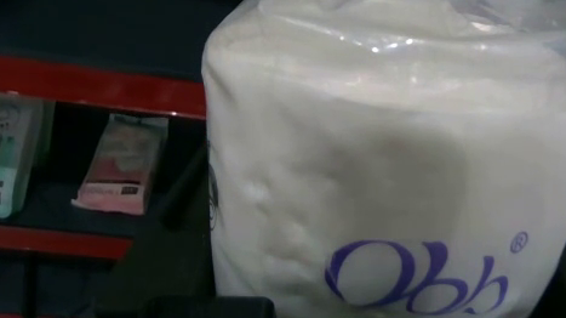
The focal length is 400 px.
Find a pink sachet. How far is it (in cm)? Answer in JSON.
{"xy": [115, 187], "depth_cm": 71.0}
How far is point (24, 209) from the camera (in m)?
0.694
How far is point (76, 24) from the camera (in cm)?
41.7
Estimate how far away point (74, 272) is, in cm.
80.2
